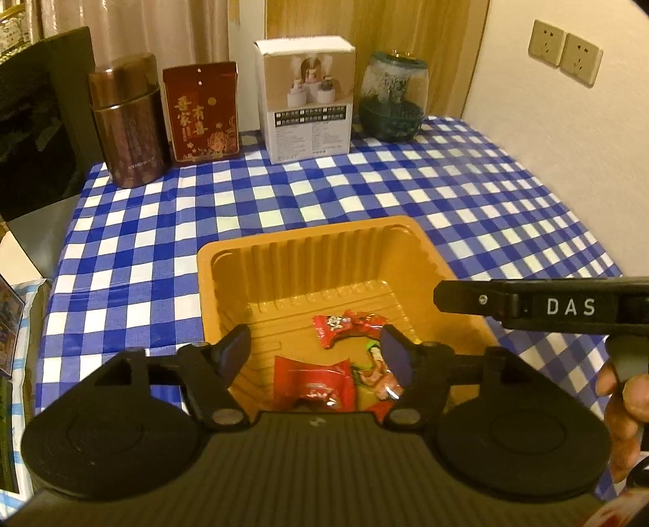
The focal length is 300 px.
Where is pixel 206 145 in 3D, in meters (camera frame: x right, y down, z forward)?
(-0.174, -0.175, 0.435)

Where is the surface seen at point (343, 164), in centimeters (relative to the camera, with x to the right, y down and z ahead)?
(4.4, -14.8, 47.1)

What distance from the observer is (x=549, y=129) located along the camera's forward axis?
447mm

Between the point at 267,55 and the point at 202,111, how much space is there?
129 millimetres

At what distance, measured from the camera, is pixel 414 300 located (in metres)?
0.29

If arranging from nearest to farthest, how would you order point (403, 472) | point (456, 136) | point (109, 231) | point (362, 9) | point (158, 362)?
1. point (403, 472)
2. point (158, 362)
3. point (109, 231)
4. point (362, 9)
5. point (456, 136)

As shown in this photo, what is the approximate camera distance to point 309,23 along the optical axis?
416mm

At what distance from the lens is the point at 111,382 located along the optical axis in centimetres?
6.9

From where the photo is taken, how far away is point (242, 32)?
58.5 cm

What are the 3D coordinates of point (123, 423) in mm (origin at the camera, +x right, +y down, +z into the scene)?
(-43, 37, 49)

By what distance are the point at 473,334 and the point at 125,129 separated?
0.49 meters

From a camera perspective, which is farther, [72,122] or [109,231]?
[72,122]

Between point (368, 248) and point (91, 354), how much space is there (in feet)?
1.01

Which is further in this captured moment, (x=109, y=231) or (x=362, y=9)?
(x=362, y=9)

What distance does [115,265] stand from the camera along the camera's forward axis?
307mm

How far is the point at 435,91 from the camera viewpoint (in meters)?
0.60

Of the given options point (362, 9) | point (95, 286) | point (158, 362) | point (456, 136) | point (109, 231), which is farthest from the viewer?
point (456, 136)

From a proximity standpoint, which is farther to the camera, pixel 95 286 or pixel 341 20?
pixel 341 20

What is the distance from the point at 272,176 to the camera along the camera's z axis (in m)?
0.44

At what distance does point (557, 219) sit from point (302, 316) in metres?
0.50

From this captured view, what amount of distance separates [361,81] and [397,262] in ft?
1.35

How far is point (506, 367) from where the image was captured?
77 mm

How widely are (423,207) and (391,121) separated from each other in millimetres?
192
